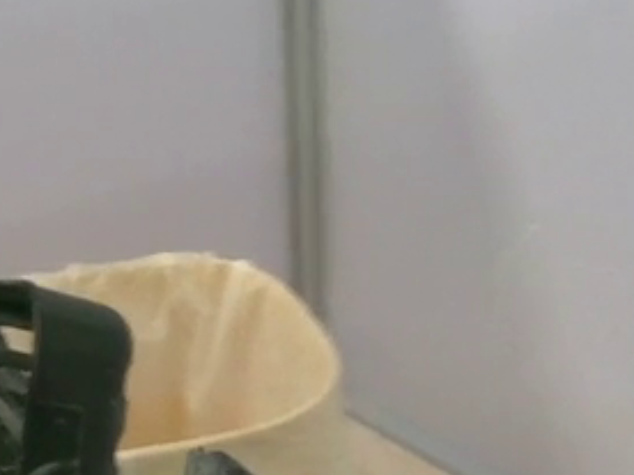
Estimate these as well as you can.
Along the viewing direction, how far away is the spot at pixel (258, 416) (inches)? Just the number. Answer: 26.3
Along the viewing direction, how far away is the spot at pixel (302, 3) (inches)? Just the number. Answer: 39.6
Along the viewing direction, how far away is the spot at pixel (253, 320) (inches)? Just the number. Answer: 26.7
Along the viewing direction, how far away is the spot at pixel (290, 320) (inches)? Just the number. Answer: 25.2
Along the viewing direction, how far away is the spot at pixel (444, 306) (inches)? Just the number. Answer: 39.1
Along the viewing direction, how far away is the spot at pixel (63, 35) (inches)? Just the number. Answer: 34.0
